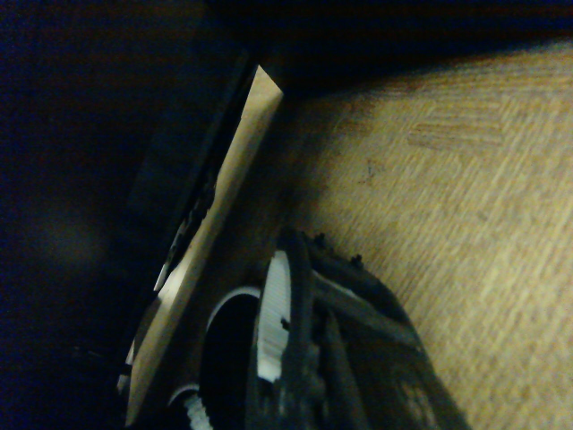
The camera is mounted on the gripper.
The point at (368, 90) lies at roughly 126 mm from the camera.
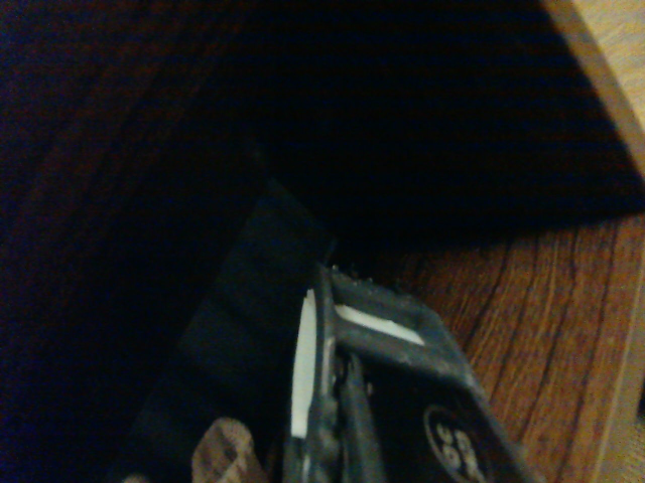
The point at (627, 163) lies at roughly 77 mm from the camera.
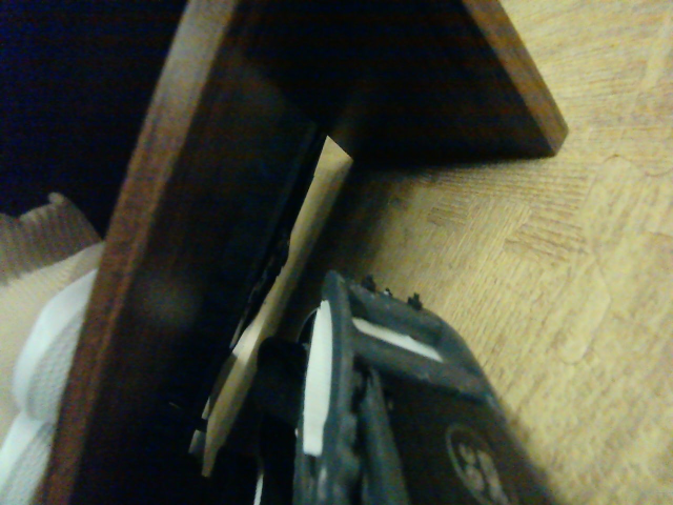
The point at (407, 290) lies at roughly 149 mm from the camera.
